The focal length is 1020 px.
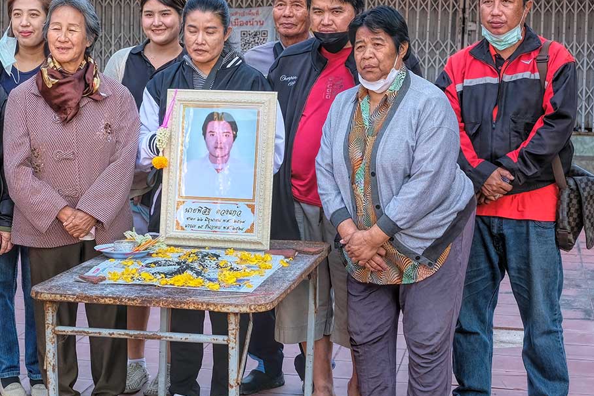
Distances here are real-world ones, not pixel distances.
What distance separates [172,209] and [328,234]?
2.34 feet

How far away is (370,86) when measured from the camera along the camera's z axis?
388 cm

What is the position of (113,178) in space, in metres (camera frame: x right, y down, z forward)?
(-0.76, -0.08, 4.21)

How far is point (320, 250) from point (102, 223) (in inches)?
35.4

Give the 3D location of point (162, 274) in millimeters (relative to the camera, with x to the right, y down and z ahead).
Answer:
(-470, 267, 3581)

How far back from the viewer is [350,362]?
5294 millimetres

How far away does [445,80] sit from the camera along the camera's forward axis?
171 inches

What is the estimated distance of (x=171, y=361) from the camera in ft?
14.8

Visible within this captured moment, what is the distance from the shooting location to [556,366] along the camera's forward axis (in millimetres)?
4258

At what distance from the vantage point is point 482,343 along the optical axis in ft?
14.4

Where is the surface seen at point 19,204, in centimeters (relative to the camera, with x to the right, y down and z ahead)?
(-114, 3, 417)

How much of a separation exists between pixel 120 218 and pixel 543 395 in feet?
6.24

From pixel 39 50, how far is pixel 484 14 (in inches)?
80.8

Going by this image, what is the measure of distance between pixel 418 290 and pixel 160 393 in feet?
3.78

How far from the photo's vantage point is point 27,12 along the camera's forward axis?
460 centimetres

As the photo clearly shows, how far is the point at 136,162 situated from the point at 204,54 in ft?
1.78

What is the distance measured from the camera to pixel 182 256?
153 inches

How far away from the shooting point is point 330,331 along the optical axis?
4.45 metres
